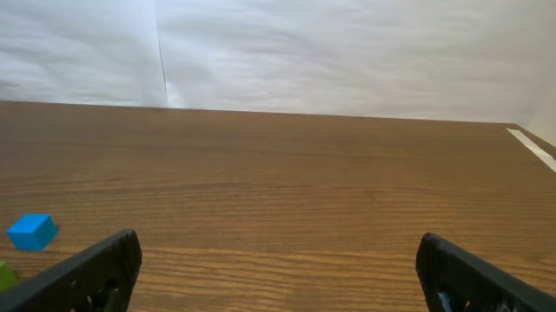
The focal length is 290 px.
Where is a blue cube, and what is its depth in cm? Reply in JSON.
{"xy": [31, 232], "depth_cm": 28.8}
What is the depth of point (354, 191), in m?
0.414
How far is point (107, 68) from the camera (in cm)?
58.6
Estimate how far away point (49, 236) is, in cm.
30.6
